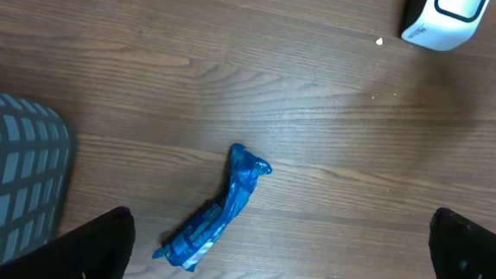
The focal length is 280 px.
The end effector points straight at the blue packet at x=185, y=248 after shifting 0.114 metres left and 0.214 metres down.
The approach depth from the fingertips to the blue packet at x=185, y=248 is about 0.169 metres.
